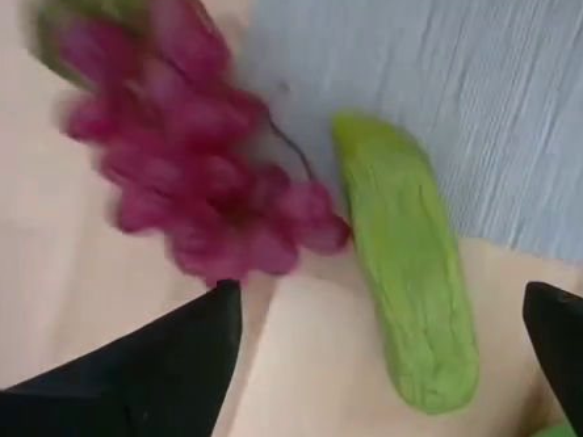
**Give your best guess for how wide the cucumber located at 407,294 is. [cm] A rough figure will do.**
That'd be about 4cm.

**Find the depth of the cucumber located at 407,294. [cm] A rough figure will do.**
The cucumber located at 407,294 sits about 16cm away.

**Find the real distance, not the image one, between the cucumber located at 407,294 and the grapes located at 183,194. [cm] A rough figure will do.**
It's about 9cm.

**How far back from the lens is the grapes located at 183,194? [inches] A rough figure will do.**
Its depth is about 6in.

